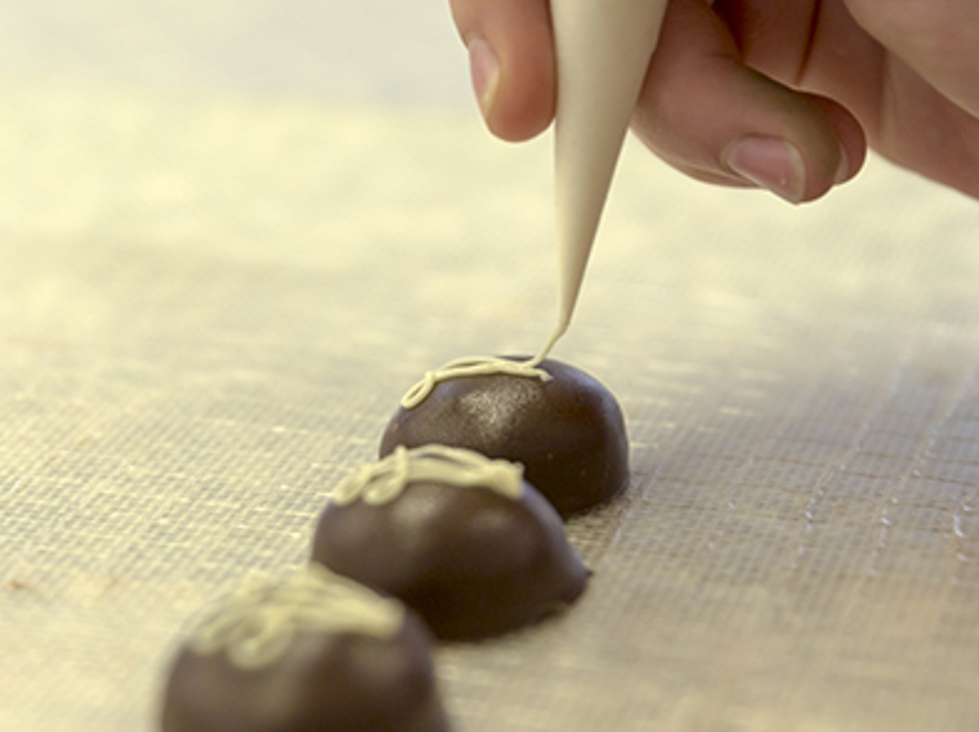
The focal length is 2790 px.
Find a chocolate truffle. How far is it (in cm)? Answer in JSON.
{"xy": [305, 690], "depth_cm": 29.5}
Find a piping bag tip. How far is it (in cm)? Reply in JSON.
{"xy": [599, 53], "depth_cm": 35.3}
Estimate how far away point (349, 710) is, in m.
0.30
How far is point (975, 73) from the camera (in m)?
0.35
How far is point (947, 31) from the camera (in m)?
0.34
